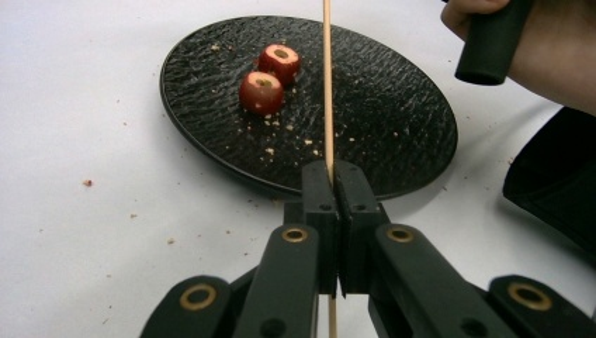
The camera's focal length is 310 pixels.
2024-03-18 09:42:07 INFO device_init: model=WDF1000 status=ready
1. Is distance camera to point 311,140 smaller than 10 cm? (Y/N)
N.
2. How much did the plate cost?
Can't tell from the photo.
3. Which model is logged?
WDF1000
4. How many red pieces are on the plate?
Two
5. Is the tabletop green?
No, it's white.
